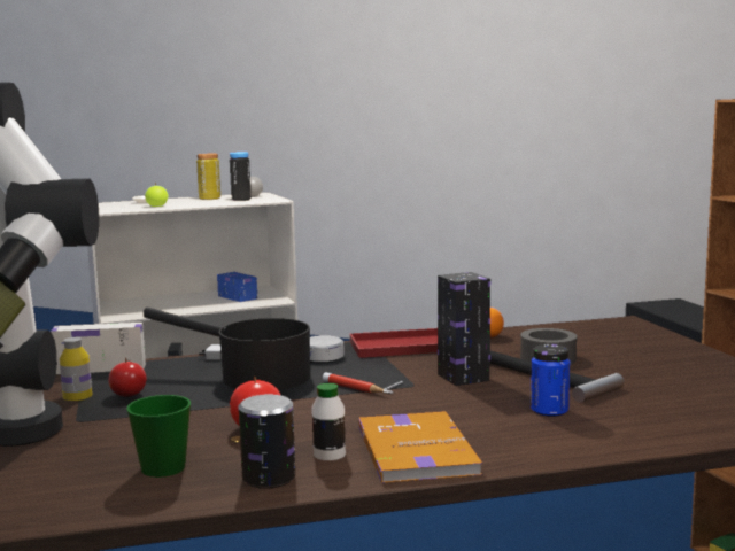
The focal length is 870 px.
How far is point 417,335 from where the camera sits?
1.89 m

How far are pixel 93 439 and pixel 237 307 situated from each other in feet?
4.34

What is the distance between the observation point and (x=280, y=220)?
9.084 ft

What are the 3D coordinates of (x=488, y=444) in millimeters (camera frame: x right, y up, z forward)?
(180, -252, 1300)

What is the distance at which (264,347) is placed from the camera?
5.037 ft

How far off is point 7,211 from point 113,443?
0.40m

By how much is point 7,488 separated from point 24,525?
126mm

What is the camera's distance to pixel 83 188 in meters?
1.16

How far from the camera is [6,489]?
45.97 inches

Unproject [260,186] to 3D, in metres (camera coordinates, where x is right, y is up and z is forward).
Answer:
(-0.343, 0.284, 2.757)

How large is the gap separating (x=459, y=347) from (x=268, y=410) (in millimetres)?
513

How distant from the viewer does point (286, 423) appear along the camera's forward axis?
1154 millimetres

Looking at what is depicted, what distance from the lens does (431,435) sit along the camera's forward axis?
4.236ft

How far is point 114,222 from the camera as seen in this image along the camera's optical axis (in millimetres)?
2748

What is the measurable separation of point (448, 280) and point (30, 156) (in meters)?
0.74

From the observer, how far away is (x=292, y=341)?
5.103ft

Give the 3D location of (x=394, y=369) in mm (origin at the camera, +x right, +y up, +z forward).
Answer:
(52, -180, 1673)

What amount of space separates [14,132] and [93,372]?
0.62 metres
